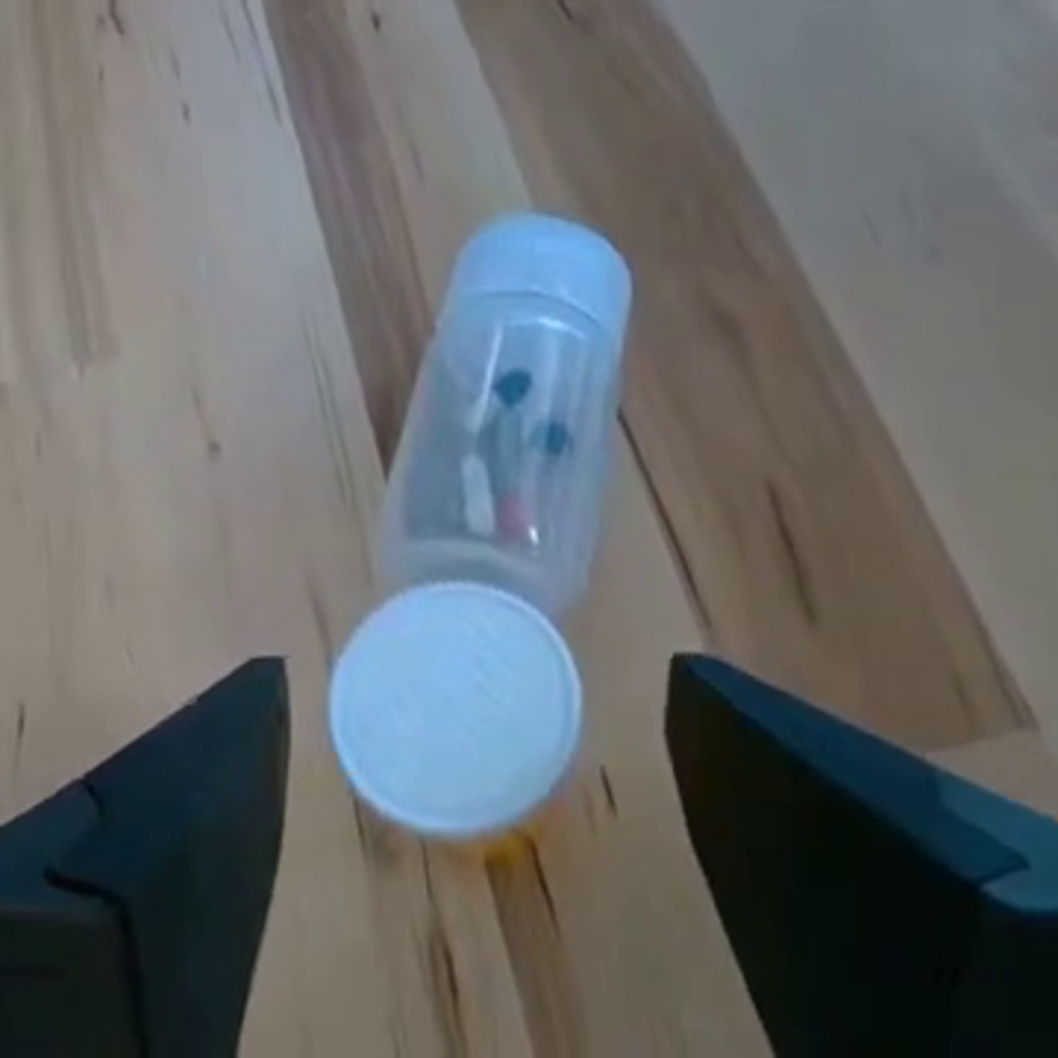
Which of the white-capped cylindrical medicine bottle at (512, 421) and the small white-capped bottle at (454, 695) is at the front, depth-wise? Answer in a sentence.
From the camera's viewpoint, the closer of the white-capped cylindrical medicine bottle at (512, 421) and the small white-capped bottle at (454, 695) is the small white-capped bottle.
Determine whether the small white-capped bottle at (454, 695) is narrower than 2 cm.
No
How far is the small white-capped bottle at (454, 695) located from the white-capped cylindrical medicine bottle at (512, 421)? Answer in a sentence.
The straight-line distance between the small white-capped bottle at (454, 695) and the white-capped cylindrical medicine bottle at (512, 421) is 0.068 m.
